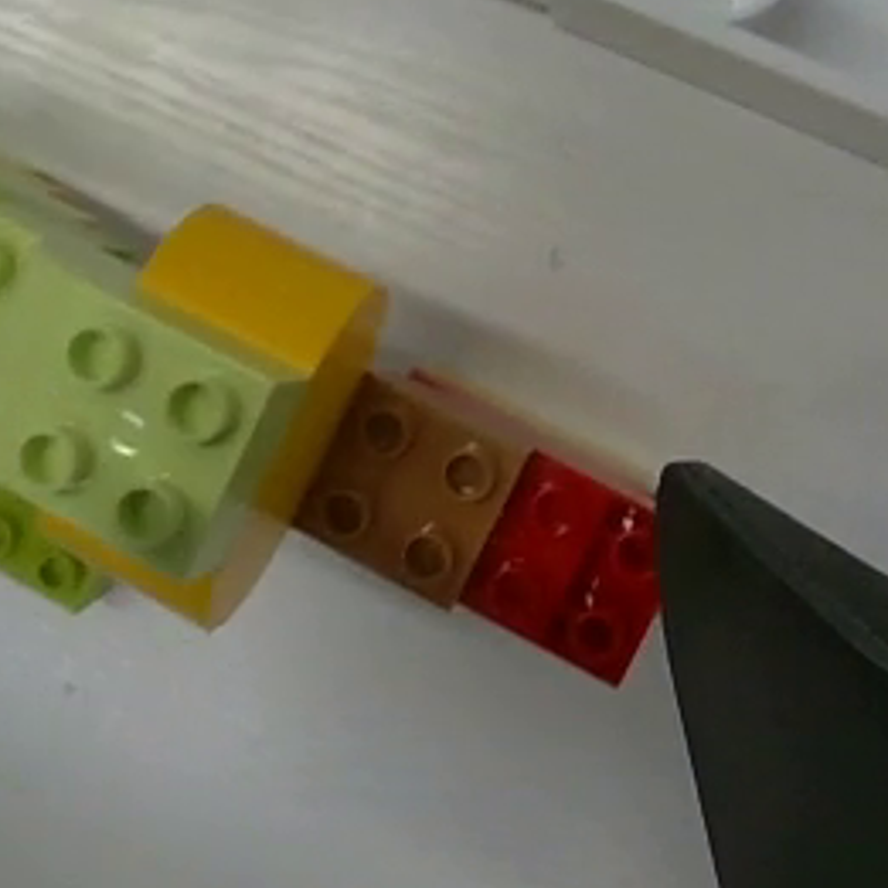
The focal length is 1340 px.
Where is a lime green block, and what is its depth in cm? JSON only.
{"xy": [127, 420], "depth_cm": 18.1}
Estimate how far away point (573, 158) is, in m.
0.291
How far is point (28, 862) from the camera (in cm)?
31.5
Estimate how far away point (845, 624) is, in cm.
9.5
